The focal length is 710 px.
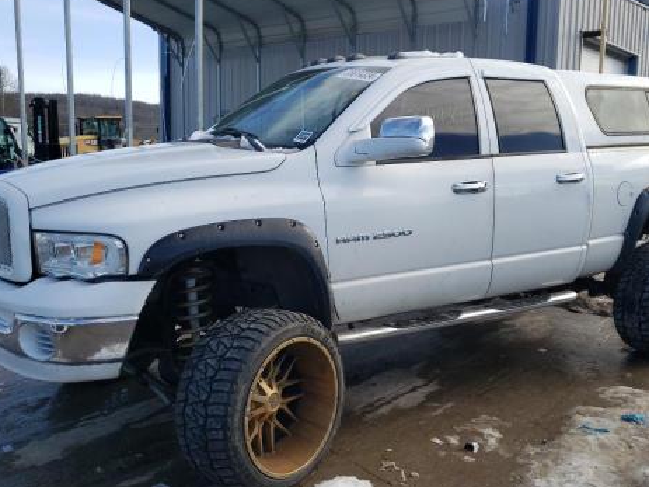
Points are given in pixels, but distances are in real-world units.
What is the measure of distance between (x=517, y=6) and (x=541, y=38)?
0.78 metres

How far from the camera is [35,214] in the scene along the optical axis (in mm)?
3088

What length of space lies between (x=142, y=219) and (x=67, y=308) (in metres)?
0.47

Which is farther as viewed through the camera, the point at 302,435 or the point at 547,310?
the point at 547,310

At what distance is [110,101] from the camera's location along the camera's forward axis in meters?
68.8

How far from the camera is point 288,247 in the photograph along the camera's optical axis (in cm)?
337

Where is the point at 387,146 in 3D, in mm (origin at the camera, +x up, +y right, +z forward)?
(477, 313, 3516)

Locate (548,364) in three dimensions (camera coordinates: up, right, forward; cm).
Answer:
(-91, 170, 527)

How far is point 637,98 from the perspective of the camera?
5.31 meters

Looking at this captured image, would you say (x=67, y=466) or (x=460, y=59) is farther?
(x=460, y=59)

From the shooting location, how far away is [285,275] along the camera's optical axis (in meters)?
3.70

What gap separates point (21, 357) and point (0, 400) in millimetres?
1833

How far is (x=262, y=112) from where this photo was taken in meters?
4.38

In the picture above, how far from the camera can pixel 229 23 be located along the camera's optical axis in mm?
17716

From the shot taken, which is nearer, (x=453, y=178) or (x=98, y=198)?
(x=98, y=198)

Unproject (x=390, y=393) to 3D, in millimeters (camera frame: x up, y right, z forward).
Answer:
(-1001, 440, 4686)

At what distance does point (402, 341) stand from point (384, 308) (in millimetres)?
2155

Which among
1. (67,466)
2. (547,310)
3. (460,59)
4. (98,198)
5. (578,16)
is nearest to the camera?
(98,198)

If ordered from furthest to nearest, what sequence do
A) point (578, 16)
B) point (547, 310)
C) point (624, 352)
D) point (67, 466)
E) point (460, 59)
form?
point (578, 16), point (547, 310), point (624, 352), point (460, 59), point (67, 466)

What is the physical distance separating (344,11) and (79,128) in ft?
45.8

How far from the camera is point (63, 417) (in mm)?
4398

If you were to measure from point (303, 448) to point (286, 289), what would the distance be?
0.81m

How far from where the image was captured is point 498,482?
134 inches
